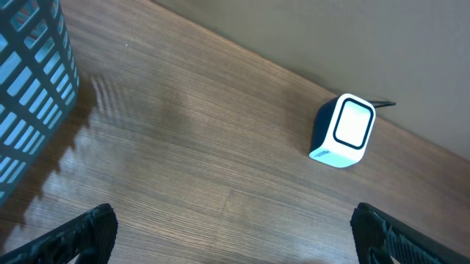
Could you estimate how far the white barcode scanner at x=345, y=119 is from the fingertips of the gripper?
[A] 108 millimeters [B] 391 millimeters [C] 206 millimeters
B
Which direction, left or right, aligns the end effector with the blue slatted basket at x=40, y=81?
[A] right [B] left
B
In the wrist-mounted camera's picture, how far above or below the tool's aim does the blue slatted basket at x=40, y=81 appear?
16 millimeters up
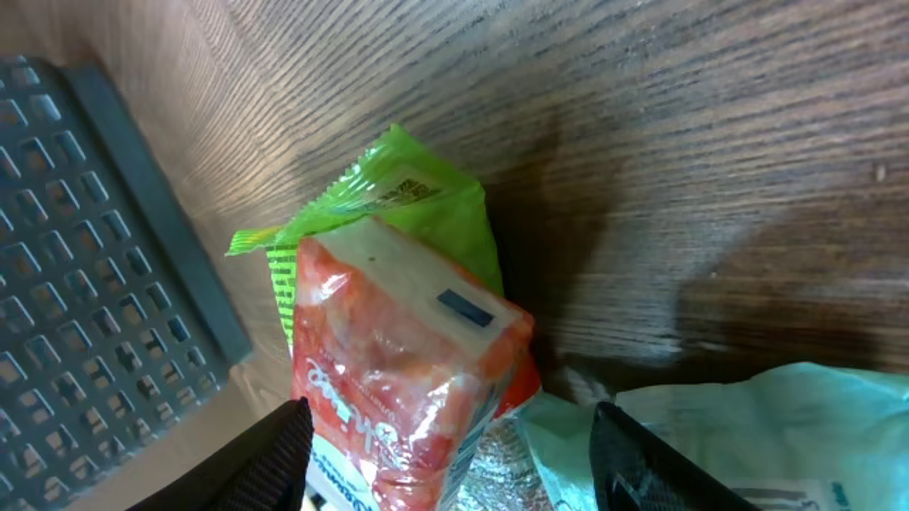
Could you estimate how far the orange-red snack packet at x=412, y=339 is from the fingertips of the gripper?
21 millimeters
